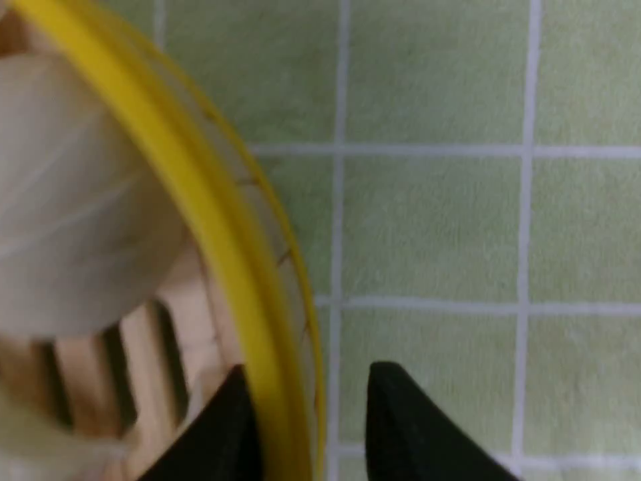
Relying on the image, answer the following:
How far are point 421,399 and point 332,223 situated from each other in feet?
0.22

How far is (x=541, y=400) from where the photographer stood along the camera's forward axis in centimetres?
16.2

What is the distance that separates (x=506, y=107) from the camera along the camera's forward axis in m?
0.16

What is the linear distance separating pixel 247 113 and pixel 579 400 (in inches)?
4.52

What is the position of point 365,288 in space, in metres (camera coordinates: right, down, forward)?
(0.012, 0.013, 0.160)

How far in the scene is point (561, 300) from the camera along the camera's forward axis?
6.30 inches

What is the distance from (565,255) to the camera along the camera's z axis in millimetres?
159

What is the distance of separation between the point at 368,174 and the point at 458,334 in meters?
0.05

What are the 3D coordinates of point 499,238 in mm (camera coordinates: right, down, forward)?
(46, 0, 159)

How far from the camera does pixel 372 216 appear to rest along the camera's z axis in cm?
15.8

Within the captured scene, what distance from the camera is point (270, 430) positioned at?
0.295 ft

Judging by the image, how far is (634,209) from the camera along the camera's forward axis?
0.518 feet

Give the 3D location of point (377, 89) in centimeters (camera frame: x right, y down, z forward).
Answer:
(1.4, -3.8, 15.5)

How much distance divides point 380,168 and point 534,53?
4.7 centimetres

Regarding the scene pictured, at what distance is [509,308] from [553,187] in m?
0.03

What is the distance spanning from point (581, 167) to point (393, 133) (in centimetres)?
4.8

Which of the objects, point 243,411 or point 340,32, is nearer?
point 243,411

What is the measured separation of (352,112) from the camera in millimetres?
156

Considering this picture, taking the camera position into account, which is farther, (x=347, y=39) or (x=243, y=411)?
(x=347, y=39)

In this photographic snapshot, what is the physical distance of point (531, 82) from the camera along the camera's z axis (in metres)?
0.15
